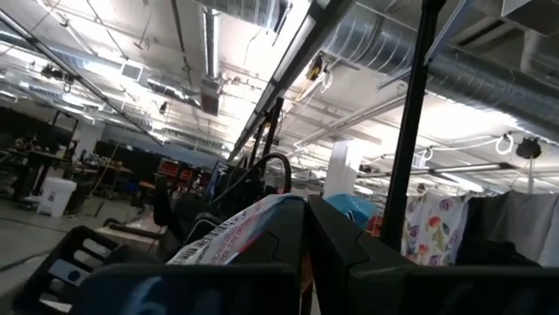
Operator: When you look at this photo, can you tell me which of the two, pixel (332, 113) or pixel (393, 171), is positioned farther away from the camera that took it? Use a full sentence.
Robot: Of pixel (332, 113) and pixel (393, 171), the camera is farther from pixel (332, 113).
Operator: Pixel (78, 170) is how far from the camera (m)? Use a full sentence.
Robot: Pixel (78, 170) appears at a camera distance of 5.3 m.
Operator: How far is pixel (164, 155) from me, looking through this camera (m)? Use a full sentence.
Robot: Along the camera's viewing axis, pixel (164, 155) is 5.7 m out.
